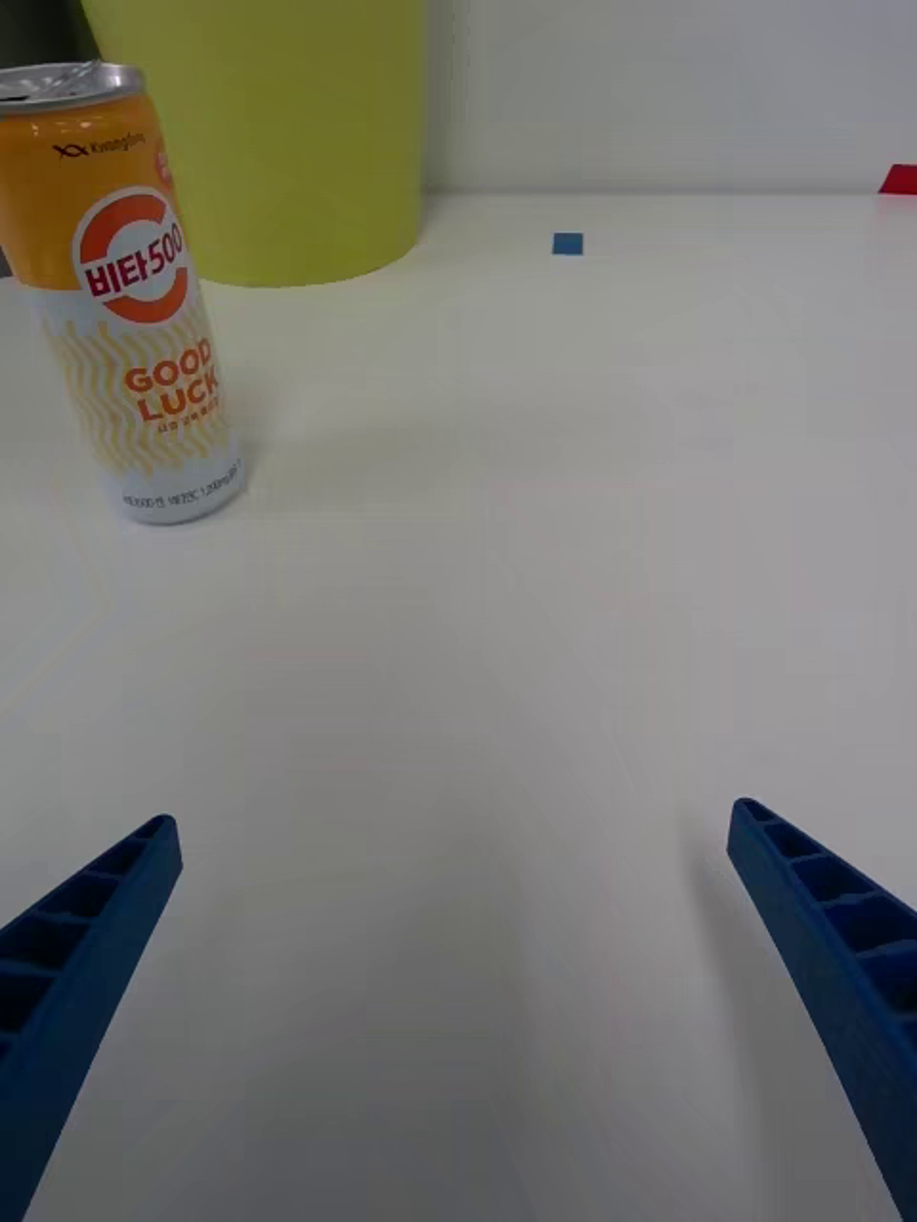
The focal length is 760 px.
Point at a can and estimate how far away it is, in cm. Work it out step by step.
Pixel: (132, 294)
Endpoints: (36, 311), (194, 272)
Span in the image = sqrt((194 - 36)**2 + (311 - 272)**2) = 163 px
True span ~ 4.7 cm
Distance = focal length * true span / span in the image = 760 * 4.7 / 163 = 21.9 cm
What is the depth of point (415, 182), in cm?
44.9
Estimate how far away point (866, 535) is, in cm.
26.0
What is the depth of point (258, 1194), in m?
0.13
